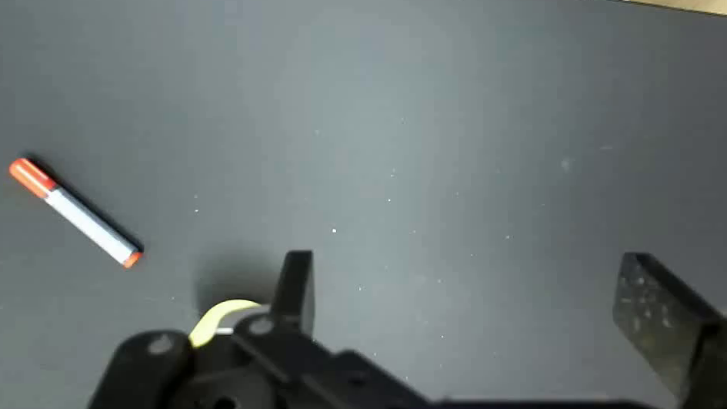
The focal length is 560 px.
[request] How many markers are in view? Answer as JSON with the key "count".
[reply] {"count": 1}
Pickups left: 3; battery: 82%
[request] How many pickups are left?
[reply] 3 pickups
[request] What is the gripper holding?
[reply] Nothing; its jaws are open
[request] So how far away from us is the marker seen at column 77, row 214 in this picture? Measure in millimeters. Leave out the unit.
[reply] 491
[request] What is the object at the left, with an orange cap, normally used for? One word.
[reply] Writing
